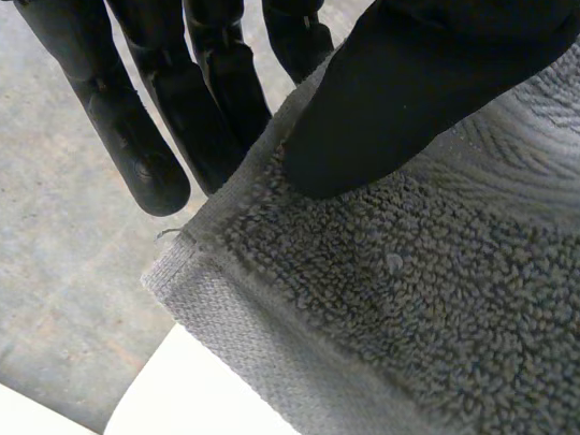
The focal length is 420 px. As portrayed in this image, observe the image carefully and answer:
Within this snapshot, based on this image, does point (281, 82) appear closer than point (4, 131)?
No

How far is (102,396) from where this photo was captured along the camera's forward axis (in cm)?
49.3

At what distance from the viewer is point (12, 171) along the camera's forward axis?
439mm

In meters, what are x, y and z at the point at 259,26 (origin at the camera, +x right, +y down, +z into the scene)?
(-0.038, -0.235, 0.509)

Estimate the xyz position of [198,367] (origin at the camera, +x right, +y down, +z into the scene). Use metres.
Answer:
(-0.085, 0.139, 0.390)

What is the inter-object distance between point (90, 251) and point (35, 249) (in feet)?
0.186

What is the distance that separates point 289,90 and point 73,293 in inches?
13.89

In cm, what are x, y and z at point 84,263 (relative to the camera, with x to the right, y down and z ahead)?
(-23.5, 5.3, 47.2)

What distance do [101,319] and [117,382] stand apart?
81 millimetres

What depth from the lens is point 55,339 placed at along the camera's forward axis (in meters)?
0.470

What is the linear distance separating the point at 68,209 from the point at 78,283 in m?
0.084

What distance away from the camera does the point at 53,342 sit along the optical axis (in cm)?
47.0

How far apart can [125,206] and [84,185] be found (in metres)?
0.050

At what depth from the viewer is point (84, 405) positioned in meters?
0.487

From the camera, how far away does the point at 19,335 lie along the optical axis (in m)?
0.458

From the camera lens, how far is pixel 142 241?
0.490 meters

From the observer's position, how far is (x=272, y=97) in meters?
0.523

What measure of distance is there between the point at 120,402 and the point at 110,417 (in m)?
0.027

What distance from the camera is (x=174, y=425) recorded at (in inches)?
13.88
